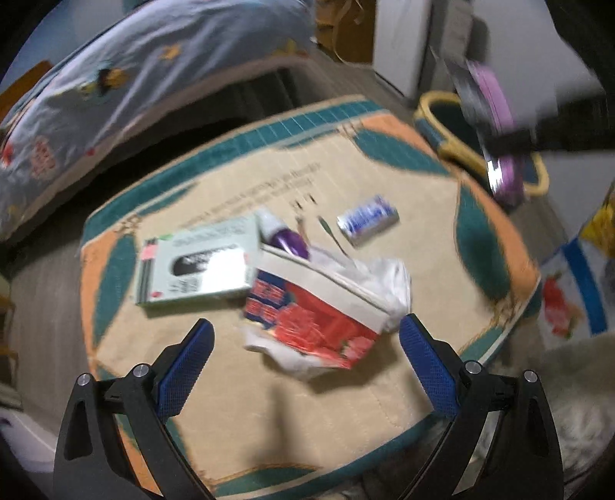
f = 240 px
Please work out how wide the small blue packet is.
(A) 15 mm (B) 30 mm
B
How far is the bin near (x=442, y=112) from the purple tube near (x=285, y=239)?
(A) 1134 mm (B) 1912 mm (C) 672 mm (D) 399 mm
D
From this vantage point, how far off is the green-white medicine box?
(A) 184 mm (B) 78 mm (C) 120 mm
A
